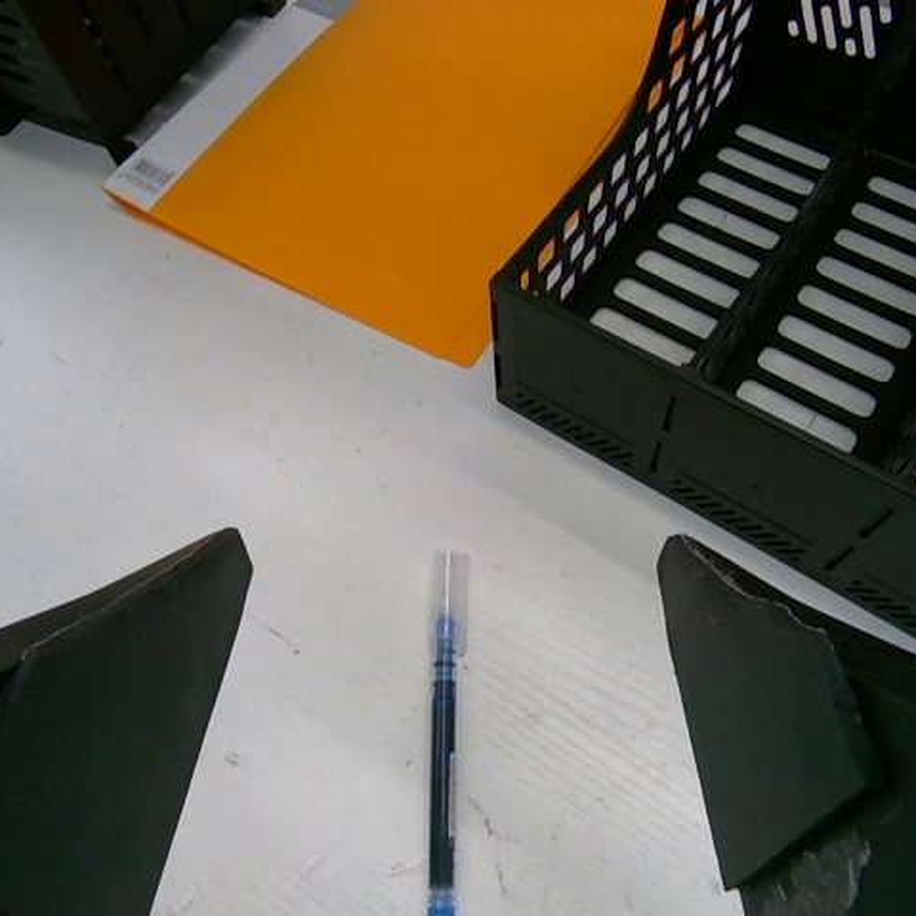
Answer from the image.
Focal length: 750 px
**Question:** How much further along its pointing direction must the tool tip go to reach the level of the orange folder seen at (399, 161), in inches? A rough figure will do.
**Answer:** 13 inches

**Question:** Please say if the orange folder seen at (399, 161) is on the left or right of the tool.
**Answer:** left

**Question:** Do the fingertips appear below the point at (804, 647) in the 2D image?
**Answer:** no

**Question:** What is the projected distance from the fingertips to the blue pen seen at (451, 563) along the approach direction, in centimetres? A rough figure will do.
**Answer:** 10 centimetres

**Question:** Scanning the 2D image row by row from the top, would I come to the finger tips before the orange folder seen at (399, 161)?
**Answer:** no

